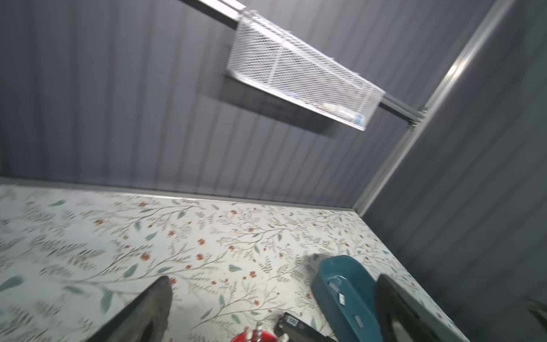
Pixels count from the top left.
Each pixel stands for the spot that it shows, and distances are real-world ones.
Measure the point at [251, 28] to the point at [351, 123], straight line. Reply in plain English.
I get 335 millimetres.

Say how far the point at [67, 154] is from the point at [61, 167]. Reply in plain English.
roughly 38 millimetres

Length of the straight line joining the point at [132, 29] and the point at [507, 5]? Reply in plain English.
About 1075 millimetres, straight-line.

Between the point at [132, 29] and the point at [61, 167], which is further from where the shot was taken? Reply in plain English.
It's the point at [61, 167].

